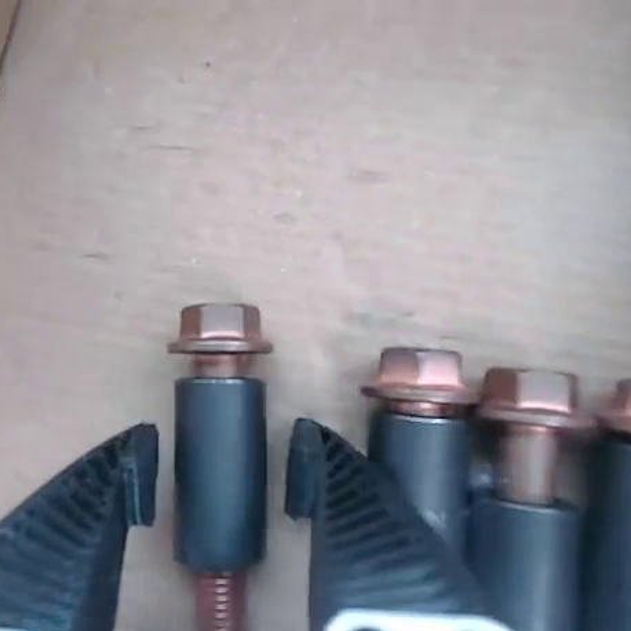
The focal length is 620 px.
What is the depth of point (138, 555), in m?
0.149
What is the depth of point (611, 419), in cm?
11.5
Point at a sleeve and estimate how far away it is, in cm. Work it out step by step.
Position in the image: (219, 488)
Opposite edges: (220, 379), (220, 571)
Span in the image = 571 - 379 = 192 px
Physical span ~ 3.8 cm
Depth = focal length * physical span / span in the image = 620 * 3.8 / 192 = 12.3 cm
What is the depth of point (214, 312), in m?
0.131
